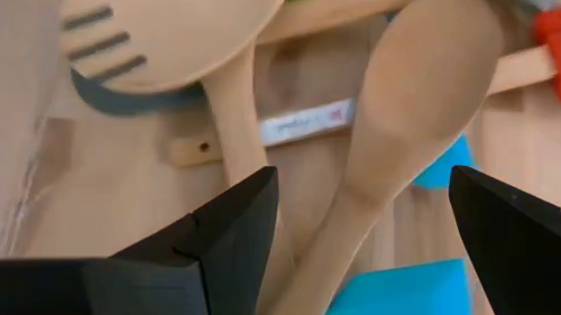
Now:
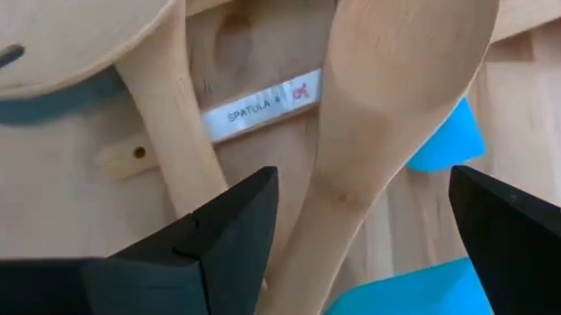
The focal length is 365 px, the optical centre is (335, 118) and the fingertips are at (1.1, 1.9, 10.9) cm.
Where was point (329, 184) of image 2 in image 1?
[354, 189]
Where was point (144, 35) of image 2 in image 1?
[231, 58]
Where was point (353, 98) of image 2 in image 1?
[379, 123]
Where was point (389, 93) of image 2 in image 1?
[407, 122]
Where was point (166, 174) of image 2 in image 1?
[228, 166]
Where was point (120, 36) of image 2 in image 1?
[214, 58]
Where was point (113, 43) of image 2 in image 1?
[209, 62]
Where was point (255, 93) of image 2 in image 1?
[299, 112]
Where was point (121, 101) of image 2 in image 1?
[195, 106]
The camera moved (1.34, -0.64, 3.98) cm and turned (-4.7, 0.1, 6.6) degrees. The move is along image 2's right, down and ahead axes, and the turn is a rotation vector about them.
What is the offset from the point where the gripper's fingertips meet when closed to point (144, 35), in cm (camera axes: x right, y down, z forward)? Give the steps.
In image 1: (231, 58)
Lens distortion: small
With the camera's turn undone = (231, 58) rotated by (4.7, -0.1, -6.6) degrees = (221, 39)
Parallax in x = 221 - 144 = 77 px
Pixels from centre = 221 - 335 = -114 px
Depth = (focal length * move right - pixels from centre * move ahead) / parallax = (365 * 1.34 - (-114) * 3.98) / 77 = (489.1 - (-453.72)) / 77 = 942.82 / 77 = 12.2 cm
Right of the camera = (x - centre x) * depth / focal length = (144 - 335) * 12.2 / 365 = -6.4 cm
Down from the camera = (y - centre y) * depth / focal length = (35 - 118) * 12.2 / 365 = -2.8 cm
Offset = (right, down, depth) - fingertips = (-6.4, -2.8, 12.2) - (1.1, 1.9, 10.9) = (-7.5, -4.7, 1.3) cm
Between the fingers? no
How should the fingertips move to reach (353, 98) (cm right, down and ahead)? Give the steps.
In image 1: (379, 123)
Lens distortion: small
With the camera's turn undone = (379, 123) rotated by (4.7, -0.1, -6.6) degrees = (377, 88)
Parallax in x = 377 - 353 = 24 px
Pixels from centre = 377 - 335 = 42 px
Depth = (focal length * move right - pixels from centre * move ahead) / parallax = (365 * 1.34 - 42 * 3.98) / 24 = (489.1 - 167.16) / 24 = 321.94 / 24 = 13.4 cm
Right of the camera = (x - centre x) * depth / focal length = (353 - 335) * 13.4 / 365 = 0.7 cm
Down from the camera = (y - centre y) * depth / focal length = (98 - 118) * 13.4 / 365 = -0.7 cm
Offset = (right, down, depth) - fingertips = (0.7, -0.7, 13.4) - (1.1, 1.9, 10.9) = (-0.4, -2.6, 2.5) cm
Between the fingers? no
